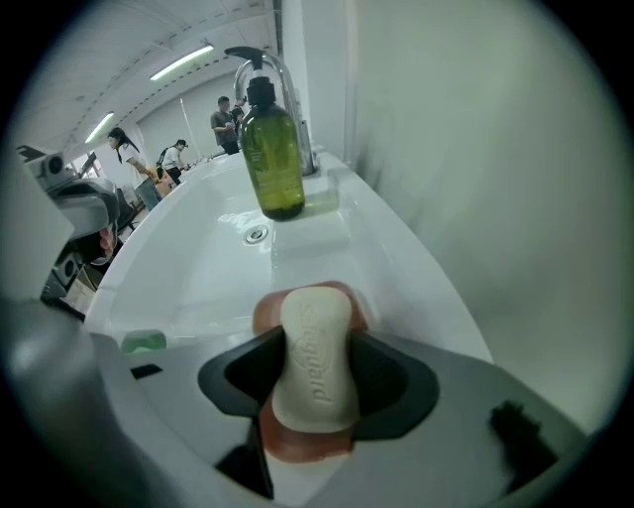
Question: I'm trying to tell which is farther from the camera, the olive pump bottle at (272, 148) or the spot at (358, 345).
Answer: The olive pump bottle at (272, 148).

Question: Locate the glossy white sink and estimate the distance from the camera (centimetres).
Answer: (198, 268), 32.9 cm

